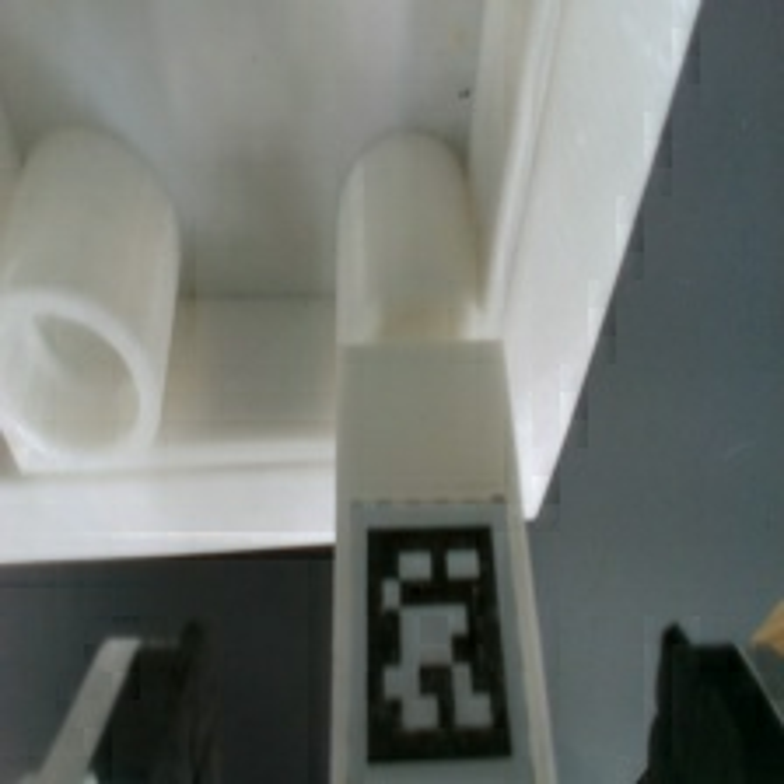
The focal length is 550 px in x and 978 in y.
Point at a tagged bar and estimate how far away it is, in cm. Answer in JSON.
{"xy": [435, 596], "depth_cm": 8.6}
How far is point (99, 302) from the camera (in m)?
0.102
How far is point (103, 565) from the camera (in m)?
0.200
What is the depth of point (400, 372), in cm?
10.0
